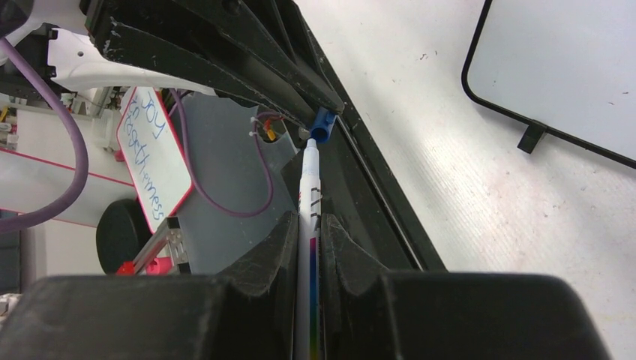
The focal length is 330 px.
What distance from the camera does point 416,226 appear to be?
15.12 inches

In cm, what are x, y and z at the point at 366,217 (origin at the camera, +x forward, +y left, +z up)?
(42.7, -6.6, -4.9)

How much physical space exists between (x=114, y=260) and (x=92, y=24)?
1.056m

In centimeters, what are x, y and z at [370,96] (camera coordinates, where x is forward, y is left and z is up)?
(43.4, -7.4, 11.1)

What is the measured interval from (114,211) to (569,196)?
1.118 m

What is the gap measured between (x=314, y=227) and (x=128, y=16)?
5.09 inches

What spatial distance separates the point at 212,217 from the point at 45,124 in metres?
2.521

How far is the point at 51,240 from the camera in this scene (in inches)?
73.38

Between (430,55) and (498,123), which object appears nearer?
(498,123)

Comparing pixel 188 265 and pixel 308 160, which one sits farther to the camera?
pixel 188 265

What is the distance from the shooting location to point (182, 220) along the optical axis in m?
0.778

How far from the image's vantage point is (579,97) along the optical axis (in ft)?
0.799

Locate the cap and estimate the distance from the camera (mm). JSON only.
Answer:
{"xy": [322, 129], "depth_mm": 188}

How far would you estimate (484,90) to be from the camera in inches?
11.66

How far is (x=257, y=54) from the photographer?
16.9cm

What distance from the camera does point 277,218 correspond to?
1.790 ft

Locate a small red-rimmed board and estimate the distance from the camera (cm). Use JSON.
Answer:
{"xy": [149, 157], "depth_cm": 84.8}

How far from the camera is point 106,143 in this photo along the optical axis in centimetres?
237.3

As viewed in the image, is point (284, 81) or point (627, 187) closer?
point (284, 81)

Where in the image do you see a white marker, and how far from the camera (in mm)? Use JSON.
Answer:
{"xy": [309, 175], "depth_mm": 157}
